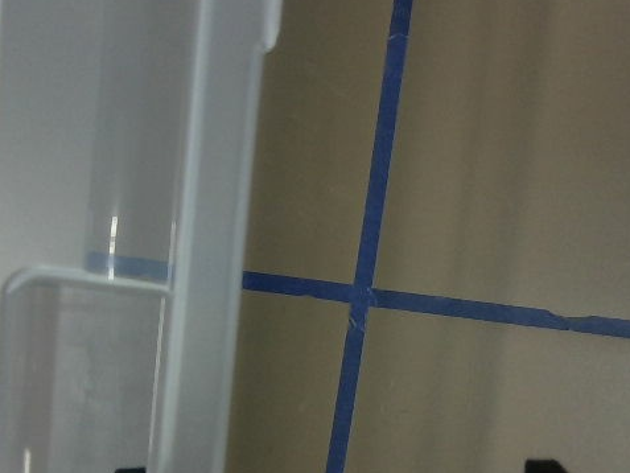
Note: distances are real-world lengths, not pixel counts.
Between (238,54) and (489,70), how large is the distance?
13.0cm

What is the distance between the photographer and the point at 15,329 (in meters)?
0.32

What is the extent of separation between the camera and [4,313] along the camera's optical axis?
1.045 ft

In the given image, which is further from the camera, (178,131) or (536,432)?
(536,432)

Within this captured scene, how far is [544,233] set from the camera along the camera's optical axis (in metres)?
0.34

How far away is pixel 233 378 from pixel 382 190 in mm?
129

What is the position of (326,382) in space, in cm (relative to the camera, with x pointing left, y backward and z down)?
(-0.6, -33.3, 8.0)

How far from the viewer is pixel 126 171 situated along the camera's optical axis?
31.7cm

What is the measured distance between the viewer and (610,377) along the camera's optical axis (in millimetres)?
343

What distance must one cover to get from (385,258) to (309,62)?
4.30 inches

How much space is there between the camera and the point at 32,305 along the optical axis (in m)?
0.32

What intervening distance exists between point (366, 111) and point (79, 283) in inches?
6.92

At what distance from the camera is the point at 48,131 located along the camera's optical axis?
0.31 metres

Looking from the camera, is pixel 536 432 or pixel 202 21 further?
pixel 536 432

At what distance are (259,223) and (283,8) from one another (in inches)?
4.35

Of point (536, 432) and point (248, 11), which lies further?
point (536, 432)

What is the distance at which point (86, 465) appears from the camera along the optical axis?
1.073ft

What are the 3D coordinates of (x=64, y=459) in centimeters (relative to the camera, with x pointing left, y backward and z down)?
(13.7, -32.6, 12.2)

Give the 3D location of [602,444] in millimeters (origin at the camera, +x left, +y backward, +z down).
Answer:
(-161, -346, 116)

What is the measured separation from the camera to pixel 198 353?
327 millimetres

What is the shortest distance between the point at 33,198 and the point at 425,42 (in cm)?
21.9
